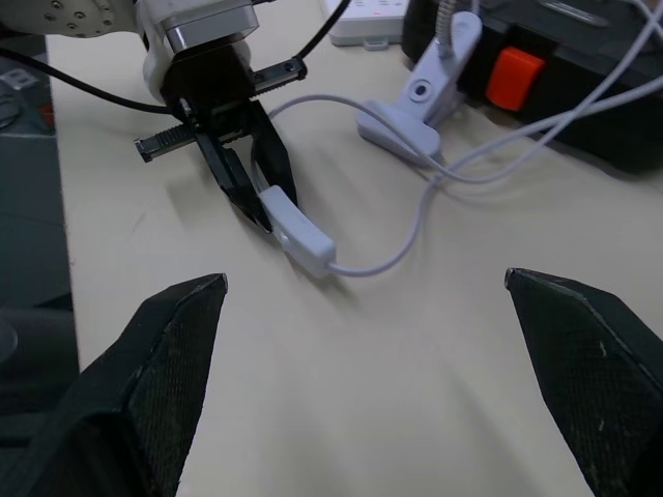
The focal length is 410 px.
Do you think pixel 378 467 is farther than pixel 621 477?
Yes

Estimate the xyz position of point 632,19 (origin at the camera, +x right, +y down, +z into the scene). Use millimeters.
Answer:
(229, -172, 302)

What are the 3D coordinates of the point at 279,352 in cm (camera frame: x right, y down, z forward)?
(-2.5, 5.6, 21.8)

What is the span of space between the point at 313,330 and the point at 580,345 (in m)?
0.165

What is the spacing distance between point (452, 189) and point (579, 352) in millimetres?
232

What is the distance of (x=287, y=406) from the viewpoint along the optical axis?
0.663ft

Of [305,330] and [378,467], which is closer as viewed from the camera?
[378,467]

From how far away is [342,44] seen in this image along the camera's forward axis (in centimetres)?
39.7

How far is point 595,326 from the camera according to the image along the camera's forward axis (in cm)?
6.9

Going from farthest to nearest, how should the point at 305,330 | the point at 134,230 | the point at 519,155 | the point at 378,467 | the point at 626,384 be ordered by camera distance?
1. the point at 519,155
2. the point at 134,230
3. the point at 305,330
4. the point at 378,467
5. the point at 626,384

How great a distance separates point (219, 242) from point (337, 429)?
13.2 centimetres

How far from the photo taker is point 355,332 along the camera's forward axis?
22.6 centimetres

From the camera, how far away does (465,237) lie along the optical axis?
0.267 meters

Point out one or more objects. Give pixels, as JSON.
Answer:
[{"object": "thin white flexible cable", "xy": [419, 218]}]

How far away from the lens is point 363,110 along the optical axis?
0.312 metres

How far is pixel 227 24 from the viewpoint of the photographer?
0.641 ft

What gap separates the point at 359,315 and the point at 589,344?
0.545 feet

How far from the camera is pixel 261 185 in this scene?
0.271 m
